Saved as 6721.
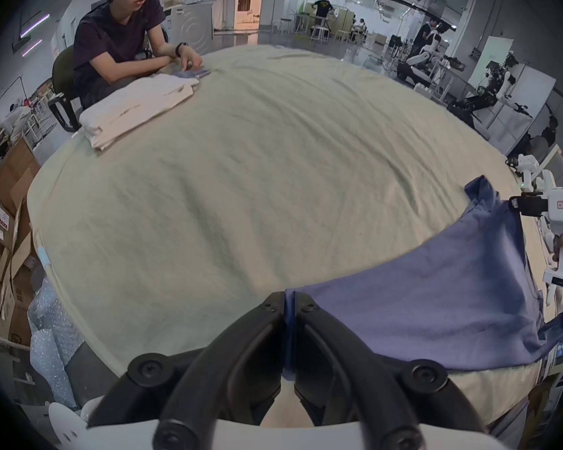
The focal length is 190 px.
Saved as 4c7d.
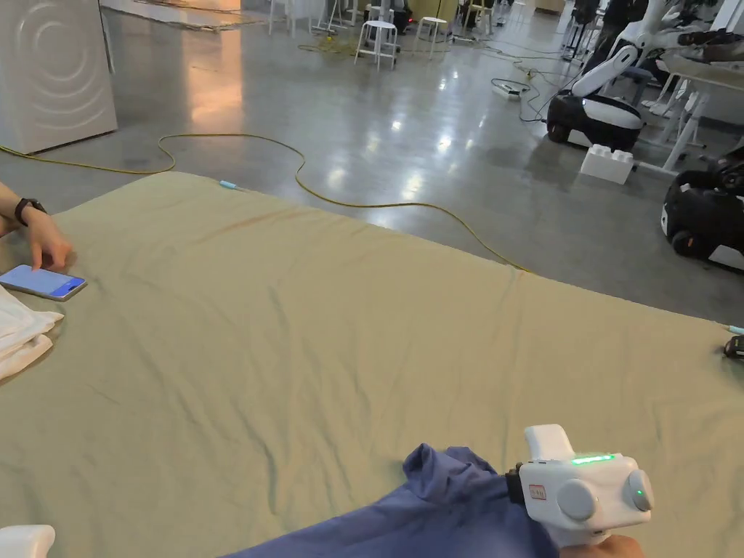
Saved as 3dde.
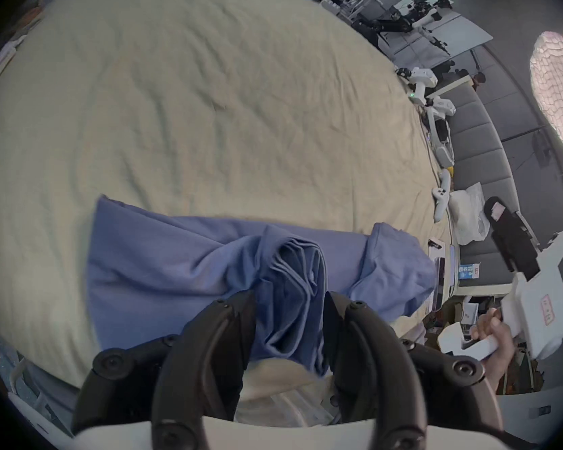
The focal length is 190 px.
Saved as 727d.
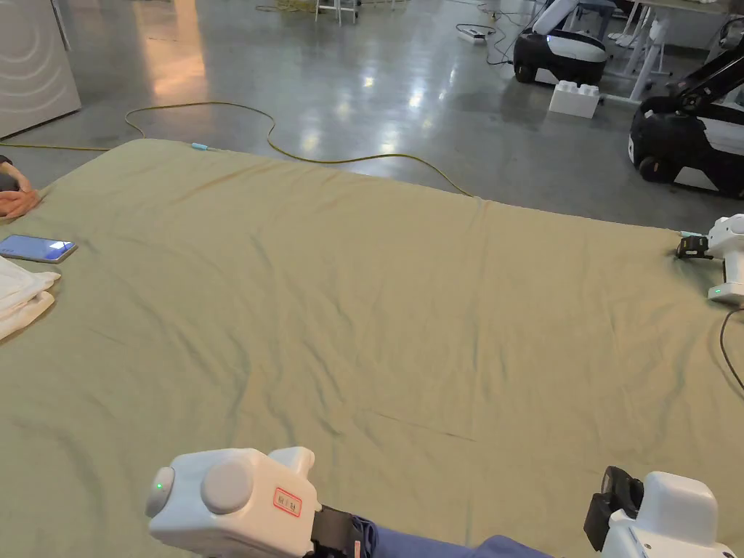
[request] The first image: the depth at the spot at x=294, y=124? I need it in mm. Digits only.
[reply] 292
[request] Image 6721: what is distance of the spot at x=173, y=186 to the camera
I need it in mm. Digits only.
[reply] 212
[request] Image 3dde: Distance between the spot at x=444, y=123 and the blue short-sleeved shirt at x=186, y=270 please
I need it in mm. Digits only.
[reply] 1054
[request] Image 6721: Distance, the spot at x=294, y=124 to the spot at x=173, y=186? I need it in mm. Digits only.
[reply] 215
